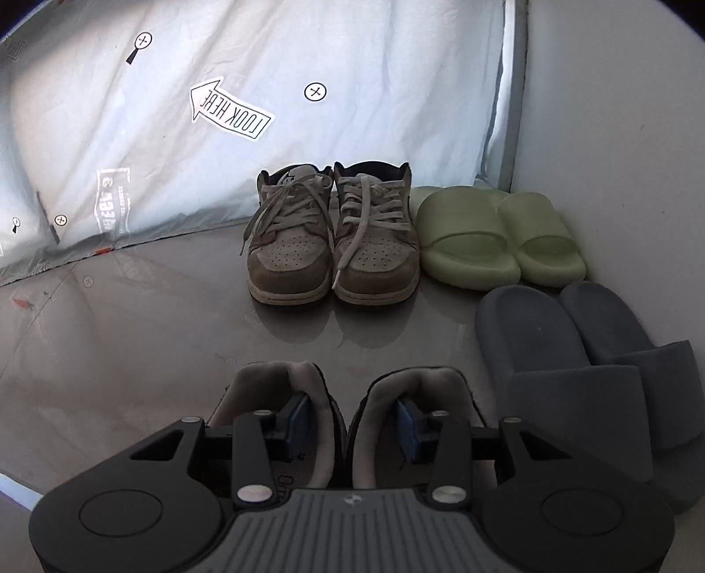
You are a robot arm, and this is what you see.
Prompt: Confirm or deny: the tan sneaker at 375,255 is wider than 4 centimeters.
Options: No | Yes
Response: Yes

